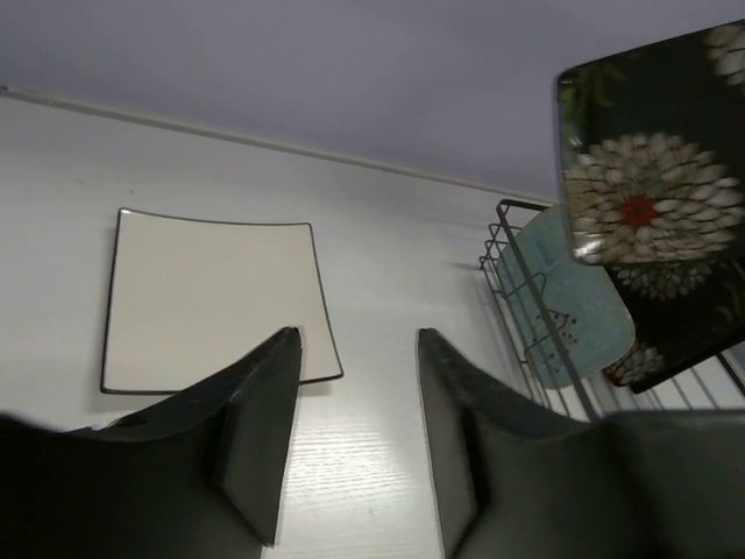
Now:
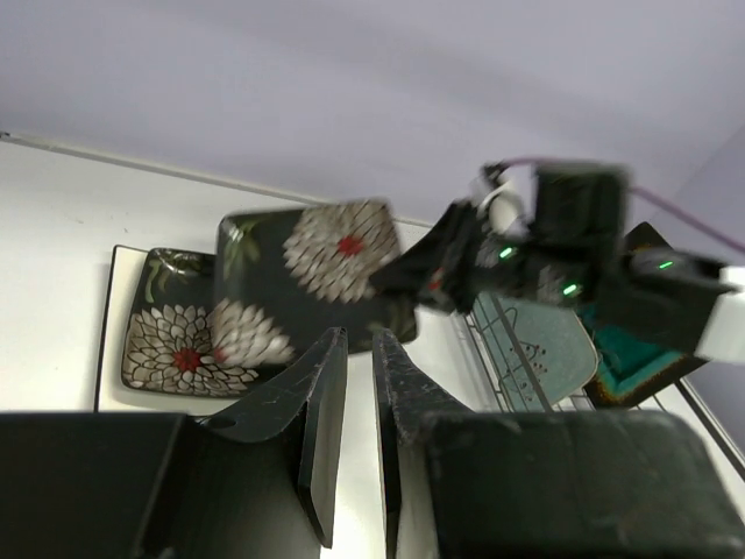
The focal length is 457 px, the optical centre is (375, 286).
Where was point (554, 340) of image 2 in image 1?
[586, 309]
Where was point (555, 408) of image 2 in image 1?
[585, 381]
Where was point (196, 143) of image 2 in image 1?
[203, 95]
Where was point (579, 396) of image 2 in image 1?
[609, 365]
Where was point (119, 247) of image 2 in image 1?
[124, 210]
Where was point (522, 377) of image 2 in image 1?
[549, 348]
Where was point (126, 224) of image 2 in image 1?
[131, 184]
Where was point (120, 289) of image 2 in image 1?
[126, 255]
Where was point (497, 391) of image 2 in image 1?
[522, 361]
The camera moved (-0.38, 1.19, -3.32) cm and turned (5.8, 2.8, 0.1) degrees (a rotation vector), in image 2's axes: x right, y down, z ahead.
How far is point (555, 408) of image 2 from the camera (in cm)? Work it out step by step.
In image 1: (585, 381)
Lens distortion: small
Without the rotation = (585, 381) rotated by (-5.8, -2.8, -0.1) degrees = (564, 428)
Shift in y = 428 - 408 = 20 px
Pixels from centre = 428 - 286 = 142 px
Depth = (focal length · move down - pixels from centre · move ahead) / shift = (457 · 1.19 - 142 · (-3.32)) / 20 = (543.83 - (-471.44)) / 20 = 1015.27 / 20 = 50.8 cm
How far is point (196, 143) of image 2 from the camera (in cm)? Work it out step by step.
In image 1: (203, 95)
Lens distortion: small
Without the rotation = (203, 95) rotated by (-5.8, -2.8, -0.1) degrees = (184, 145)
Shift in x = 184 - 196 = -12 px
Pixels from centre = 184 - 375 = -191 px
Depth = (focal length · move right - pixels from centre · move ahead) / shift = (457 · (-0.38) - (-191) · (-3.32)) / (-12) = (-173.66 - 634.12) / (-12) = -807.78 / (-12) = 67.3 cm
